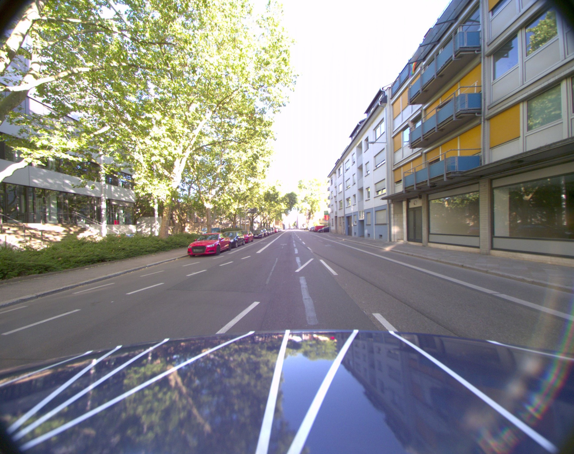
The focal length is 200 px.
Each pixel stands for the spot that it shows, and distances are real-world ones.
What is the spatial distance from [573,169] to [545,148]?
115cm

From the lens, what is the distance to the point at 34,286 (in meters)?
6.39

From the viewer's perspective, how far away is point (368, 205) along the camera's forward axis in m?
22.3

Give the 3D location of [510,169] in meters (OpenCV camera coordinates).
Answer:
(8.47, -2.25, 7.66)

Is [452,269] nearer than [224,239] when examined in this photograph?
Yes

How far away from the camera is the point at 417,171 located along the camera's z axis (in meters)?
13.8

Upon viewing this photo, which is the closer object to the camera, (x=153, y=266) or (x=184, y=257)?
(x=153, y=266)

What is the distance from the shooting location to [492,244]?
8.81 meters

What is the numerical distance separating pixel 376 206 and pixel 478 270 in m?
13.9

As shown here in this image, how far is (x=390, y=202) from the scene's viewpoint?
17.4 metres

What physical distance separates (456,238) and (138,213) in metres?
50.3

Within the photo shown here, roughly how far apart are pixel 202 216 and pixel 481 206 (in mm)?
48693

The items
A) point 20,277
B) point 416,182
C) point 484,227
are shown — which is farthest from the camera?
point 416,182

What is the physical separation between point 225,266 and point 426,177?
11260 millimetres

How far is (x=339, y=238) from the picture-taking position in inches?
1054

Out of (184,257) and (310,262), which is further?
(184,257)

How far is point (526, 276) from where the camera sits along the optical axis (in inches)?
236

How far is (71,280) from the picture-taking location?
7135 mm

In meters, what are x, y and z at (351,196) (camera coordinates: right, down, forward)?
(9.06, -4.60, 28.80)

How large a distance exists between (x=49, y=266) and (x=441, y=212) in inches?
772

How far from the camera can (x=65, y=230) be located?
49.3 ft

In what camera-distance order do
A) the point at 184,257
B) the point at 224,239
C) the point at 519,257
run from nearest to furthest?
the point at 519,257, the point at 184,257, the point at 224,239

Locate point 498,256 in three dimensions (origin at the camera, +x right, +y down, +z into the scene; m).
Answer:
(8.89, 1.15, 8.52)
